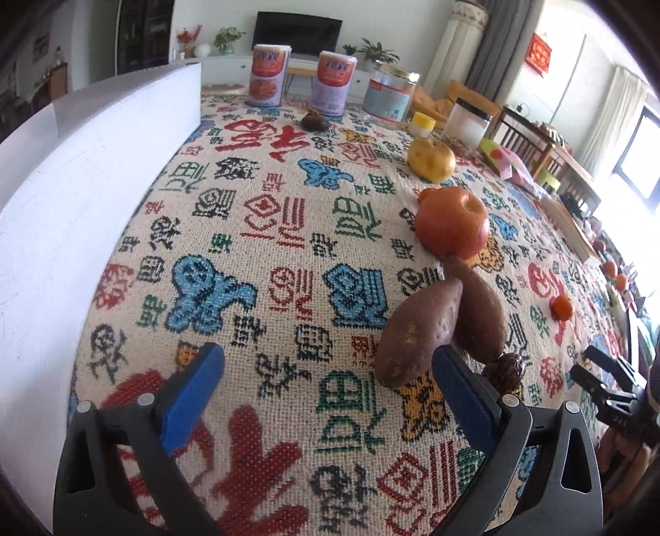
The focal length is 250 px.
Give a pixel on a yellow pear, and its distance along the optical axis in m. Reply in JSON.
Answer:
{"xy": [431, 158], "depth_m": 0.277}

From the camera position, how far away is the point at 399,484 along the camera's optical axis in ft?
0.326

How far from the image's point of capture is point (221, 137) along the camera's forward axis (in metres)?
0.273

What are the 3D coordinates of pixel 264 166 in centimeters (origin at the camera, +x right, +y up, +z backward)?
(-6.5, 11.2, -24.6)

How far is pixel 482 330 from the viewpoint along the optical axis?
139 mm

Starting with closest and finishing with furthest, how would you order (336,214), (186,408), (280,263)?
(186,408)
(280,263)
(336,214)

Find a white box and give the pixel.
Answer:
(83, 198)

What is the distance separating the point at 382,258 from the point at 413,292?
0.036 metres

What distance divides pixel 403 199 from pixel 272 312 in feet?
0.620

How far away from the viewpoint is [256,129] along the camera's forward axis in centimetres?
30.3

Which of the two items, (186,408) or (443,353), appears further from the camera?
(443,353)

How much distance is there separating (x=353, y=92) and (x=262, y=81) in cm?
244.8

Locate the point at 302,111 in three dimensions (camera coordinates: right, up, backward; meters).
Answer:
(-0.045, 0.293, -0.392)

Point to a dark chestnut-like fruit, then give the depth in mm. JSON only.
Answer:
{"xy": [506, 370], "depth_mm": 114}

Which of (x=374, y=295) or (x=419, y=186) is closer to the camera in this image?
(x=374, y=295)

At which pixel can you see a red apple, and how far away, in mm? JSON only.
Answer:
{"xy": [452, 221], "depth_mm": 183}

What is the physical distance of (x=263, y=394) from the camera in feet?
0.393

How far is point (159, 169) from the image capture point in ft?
0.673

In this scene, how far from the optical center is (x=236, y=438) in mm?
102

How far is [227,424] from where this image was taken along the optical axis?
0.105 metres

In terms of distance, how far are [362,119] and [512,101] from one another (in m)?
2.366
